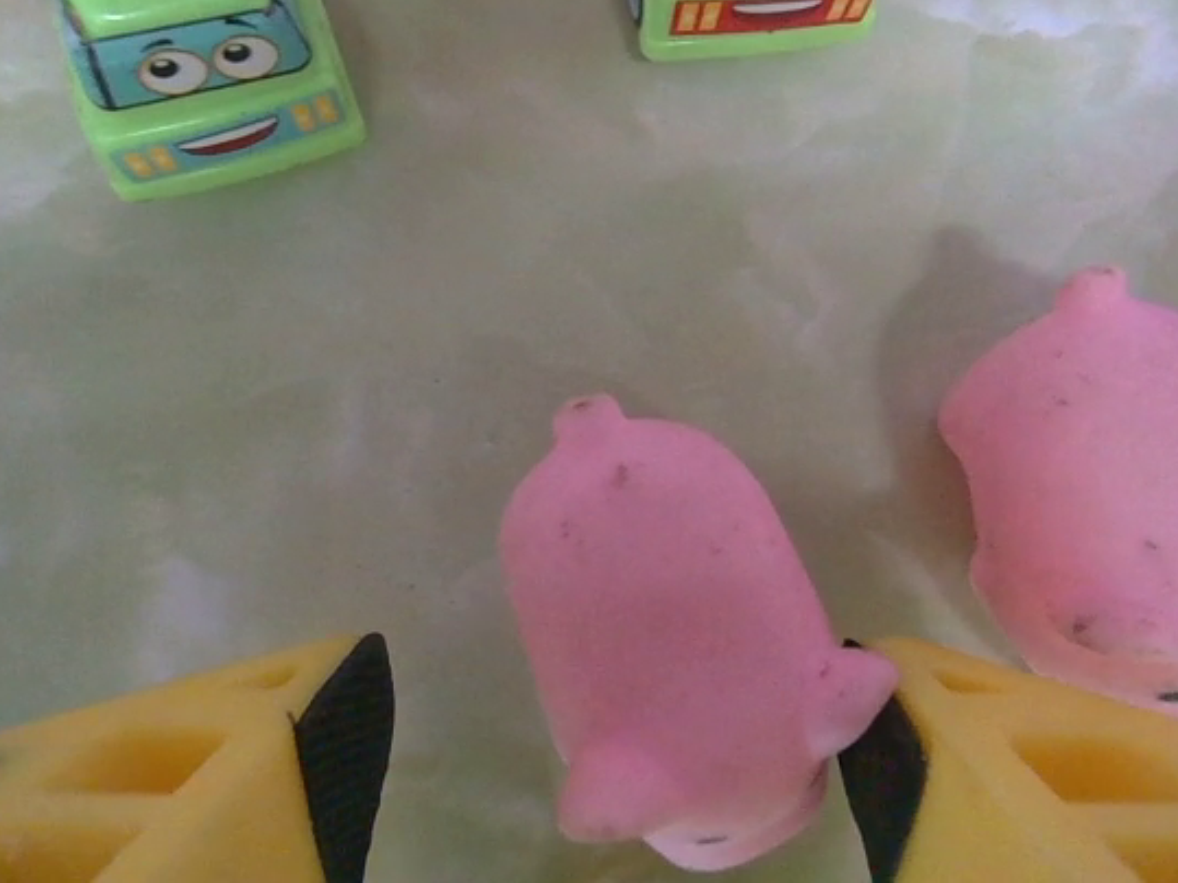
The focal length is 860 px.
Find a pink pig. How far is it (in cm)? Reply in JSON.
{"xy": [700, 691], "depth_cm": 7.8}
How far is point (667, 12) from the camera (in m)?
0.102
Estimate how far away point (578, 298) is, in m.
0.108
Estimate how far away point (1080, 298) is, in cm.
8.8
